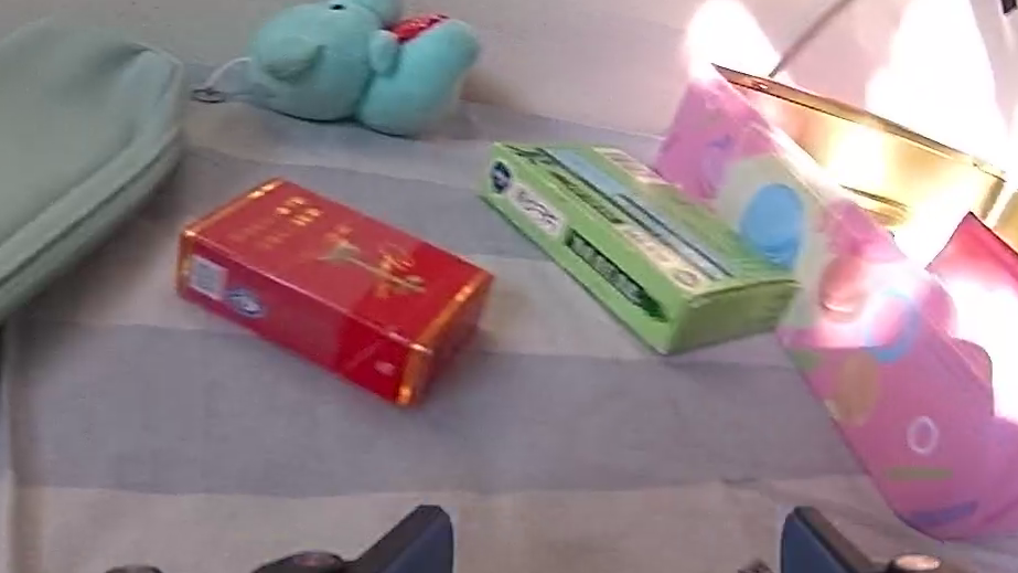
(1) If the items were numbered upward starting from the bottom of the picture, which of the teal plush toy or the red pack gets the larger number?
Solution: the teal plush toy
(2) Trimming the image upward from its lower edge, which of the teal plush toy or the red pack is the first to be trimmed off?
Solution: the red pack
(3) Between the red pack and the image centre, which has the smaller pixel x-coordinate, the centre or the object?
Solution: the centre
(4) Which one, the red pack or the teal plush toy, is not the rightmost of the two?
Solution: the teal plush toy
